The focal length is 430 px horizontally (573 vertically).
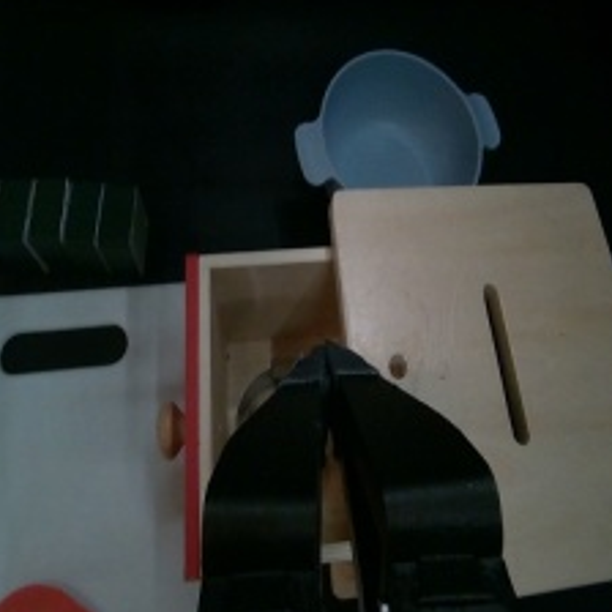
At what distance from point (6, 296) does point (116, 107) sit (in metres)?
0.150

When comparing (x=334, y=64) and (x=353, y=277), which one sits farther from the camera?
(x=334, y=64)

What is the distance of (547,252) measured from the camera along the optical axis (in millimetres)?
242

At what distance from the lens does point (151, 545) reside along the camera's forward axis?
0.870ft

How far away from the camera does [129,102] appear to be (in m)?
0.375

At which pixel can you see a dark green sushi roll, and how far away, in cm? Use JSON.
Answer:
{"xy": [64, 225], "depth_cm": 28.7}

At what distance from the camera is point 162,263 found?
32.7 centimetres

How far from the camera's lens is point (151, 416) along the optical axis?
29.0cm

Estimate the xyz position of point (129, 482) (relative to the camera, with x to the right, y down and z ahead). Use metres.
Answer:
(-0.115, 0.086, 0.275)

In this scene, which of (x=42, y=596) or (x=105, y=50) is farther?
(x=105, y=50)

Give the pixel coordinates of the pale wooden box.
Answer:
(487, 293)

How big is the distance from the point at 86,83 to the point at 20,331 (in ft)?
0.593

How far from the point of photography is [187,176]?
1.170 ft

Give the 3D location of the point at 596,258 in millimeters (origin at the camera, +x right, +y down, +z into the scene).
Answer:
(167, -21, 246)

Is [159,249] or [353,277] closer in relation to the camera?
[353,277]

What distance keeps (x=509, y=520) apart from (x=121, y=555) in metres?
0.223

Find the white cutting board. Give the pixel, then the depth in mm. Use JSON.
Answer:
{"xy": [64, 484], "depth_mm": 271}

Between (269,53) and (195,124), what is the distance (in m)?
0.095

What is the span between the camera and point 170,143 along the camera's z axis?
365 millimetres

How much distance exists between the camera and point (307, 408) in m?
0.099
